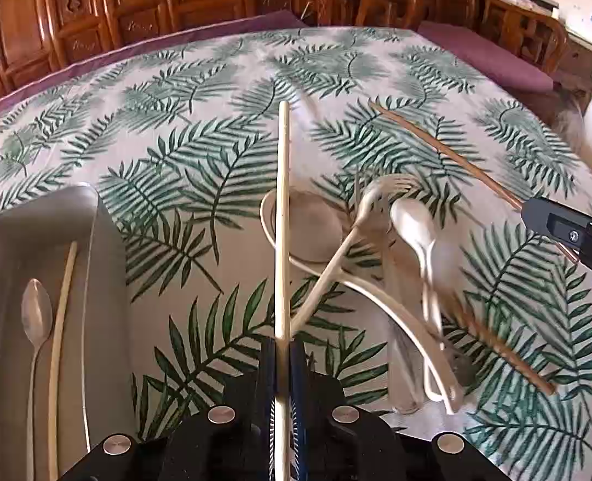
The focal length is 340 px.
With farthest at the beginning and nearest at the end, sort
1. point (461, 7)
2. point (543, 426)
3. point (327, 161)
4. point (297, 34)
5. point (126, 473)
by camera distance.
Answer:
point (461, 7), point (297, 34), point (327, 161), point (543, 426), point (126, 473)

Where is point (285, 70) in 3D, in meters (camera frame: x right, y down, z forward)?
(-0.012, -0.228, 0.413)

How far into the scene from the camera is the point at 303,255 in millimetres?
211

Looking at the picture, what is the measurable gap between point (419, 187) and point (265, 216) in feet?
0.434

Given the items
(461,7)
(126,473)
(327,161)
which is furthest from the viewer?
(461,7)

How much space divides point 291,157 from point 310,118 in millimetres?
71

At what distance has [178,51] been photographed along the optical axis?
49.0cm

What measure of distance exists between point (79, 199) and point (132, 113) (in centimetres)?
21.1

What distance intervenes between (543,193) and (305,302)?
278mm

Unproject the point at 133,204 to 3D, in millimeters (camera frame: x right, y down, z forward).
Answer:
(-132, -32, 253)

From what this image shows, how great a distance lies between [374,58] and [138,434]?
539mm

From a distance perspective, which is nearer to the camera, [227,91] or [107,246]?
[107,246]

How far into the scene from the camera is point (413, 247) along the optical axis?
21.0 centimetres

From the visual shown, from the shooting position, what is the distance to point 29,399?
146 millimetres

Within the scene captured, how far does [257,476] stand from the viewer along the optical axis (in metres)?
0.063

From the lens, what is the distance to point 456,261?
0.719 feet

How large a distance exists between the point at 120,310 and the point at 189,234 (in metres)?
0.076

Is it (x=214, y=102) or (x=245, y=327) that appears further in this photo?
(x=214, y=102)

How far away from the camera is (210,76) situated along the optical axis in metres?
0.410

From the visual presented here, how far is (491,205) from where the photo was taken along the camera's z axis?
10.13 inches

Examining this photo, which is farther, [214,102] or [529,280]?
[214,102]

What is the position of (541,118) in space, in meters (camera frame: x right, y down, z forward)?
(0.880, -0.456, 0.915)

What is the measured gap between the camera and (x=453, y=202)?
25.7 centimetres
